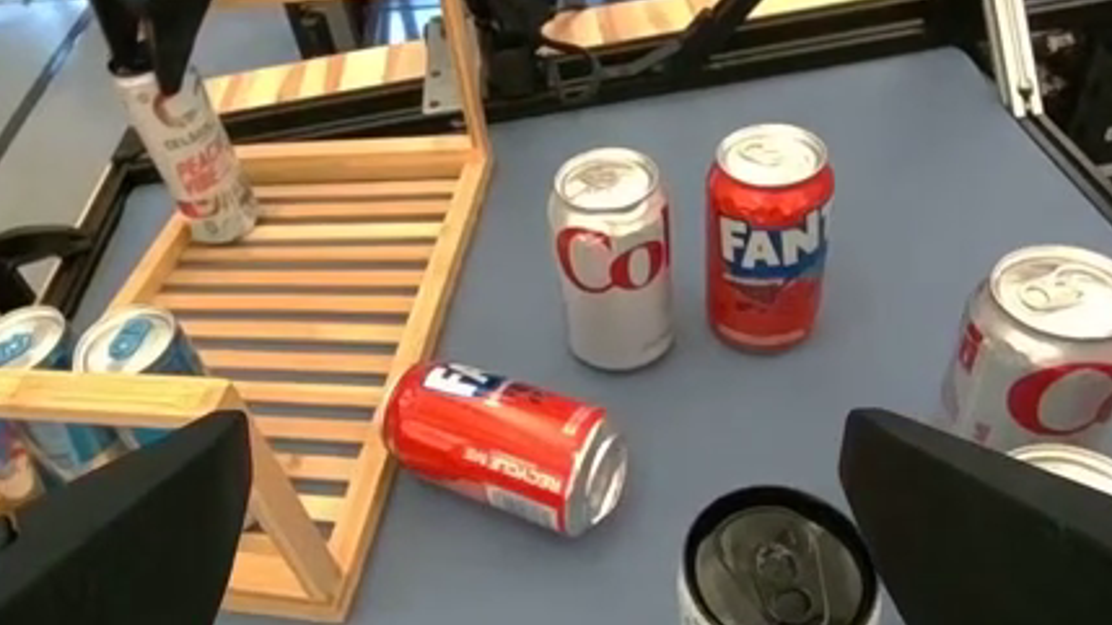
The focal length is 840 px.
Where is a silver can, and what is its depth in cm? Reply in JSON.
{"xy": [1058, 333], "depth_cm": 32.8}
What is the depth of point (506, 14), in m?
0.650
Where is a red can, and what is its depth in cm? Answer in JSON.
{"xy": [768, 175], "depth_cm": 41.9}
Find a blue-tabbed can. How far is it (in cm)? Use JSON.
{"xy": [22, 343], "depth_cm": 38.3}
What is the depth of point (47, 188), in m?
2.375
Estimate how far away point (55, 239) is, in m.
0.631
